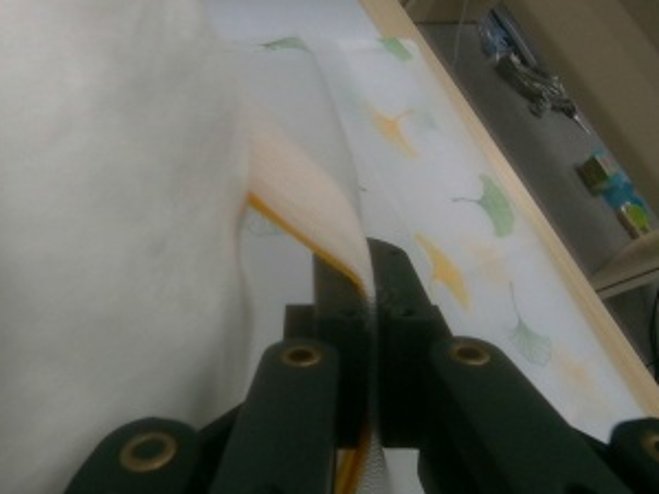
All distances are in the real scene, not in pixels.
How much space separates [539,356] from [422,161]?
0.530 ft

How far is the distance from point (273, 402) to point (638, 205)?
175.7 cm

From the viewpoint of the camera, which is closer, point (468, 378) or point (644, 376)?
point (468, 378)

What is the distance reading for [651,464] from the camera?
0.175 feet

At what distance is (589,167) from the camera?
1604 mm

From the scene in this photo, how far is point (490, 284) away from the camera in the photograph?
340 millimetres

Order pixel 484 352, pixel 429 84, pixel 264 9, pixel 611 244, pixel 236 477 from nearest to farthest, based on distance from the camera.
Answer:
pixel 236 477 → pixel 484 352 → pixel 264 9 → pixel 429 84 → pixel 611 244

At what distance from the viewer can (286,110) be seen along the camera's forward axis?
0.312 m

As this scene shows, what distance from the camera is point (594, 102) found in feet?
4.138

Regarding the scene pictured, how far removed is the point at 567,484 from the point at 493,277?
311 millimetres

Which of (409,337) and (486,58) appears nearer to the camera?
(409,337)

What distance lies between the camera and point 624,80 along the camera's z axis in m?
1.197

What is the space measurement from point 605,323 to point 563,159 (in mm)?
1457

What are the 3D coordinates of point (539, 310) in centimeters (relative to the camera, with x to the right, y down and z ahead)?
(15.3, 4.7, 35.5)

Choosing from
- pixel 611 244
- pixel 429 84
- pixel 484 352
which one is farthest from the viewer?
pixel 611 244

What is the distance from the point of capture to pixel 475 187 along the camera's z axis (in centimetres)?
38.1

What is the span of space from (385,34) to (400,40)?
0.053 ft

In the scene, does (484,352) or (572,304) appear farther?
(572,304)

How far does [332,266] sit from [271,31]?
0.294 meters

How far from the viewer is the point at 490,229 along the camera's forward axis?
1.206 ft

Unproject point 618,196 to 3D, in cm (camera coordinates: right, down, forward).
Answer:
(92.3, -16.2, 155.6)

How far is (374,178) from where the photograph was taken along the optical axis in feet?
1.080

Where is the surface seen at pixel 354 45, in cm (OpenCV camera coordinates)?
(2.0, -16.3, 38.6)
